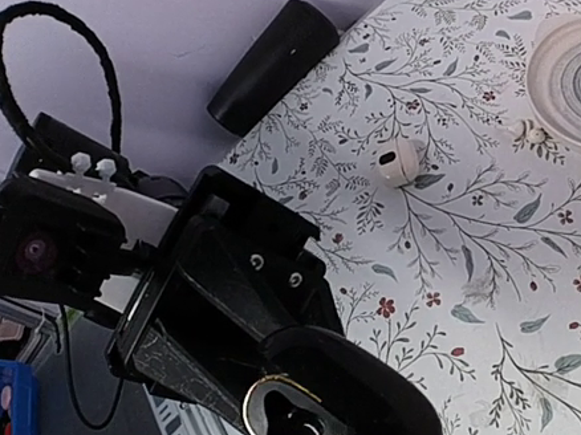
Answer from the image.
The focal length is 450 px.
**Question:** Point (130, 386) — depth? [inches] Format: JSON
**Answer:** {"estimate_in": 21.8}

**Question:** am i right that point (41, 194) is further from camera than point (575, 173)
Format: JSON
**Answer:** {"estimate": false}

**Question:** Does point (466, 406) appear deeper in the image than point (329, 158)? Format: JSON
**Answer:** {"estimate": false}

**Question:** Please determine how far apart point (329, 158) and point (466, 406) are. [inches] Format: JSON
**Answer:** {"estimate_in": 12.6}

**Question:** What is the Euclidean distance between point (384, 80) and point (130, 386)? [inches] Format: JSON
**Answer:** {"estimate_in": 20.4}

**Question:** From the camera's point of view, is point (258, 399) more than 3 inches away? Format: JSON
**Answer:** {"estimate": true}

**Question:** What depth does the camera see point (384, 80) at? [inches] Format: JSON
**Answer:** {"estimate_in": 21.3}

